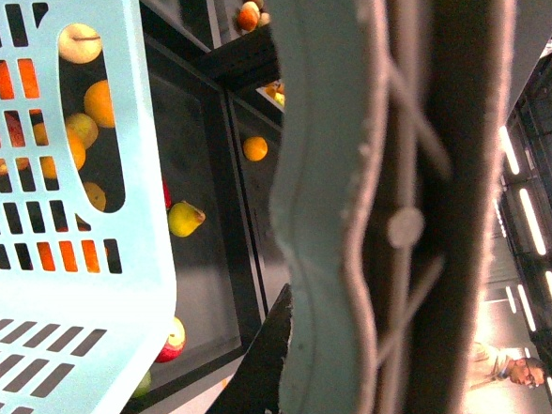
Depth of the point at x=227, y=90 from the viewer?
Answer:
about 1087 mm
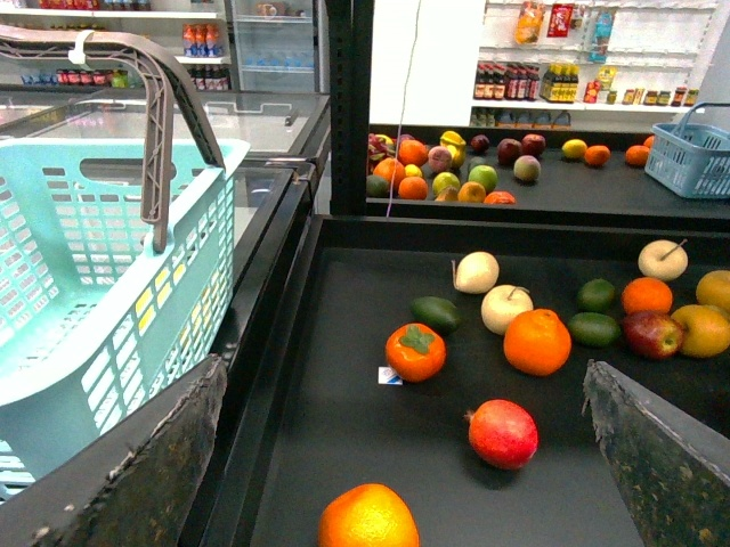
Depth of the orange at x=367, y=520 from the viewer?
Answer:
about 422 mm
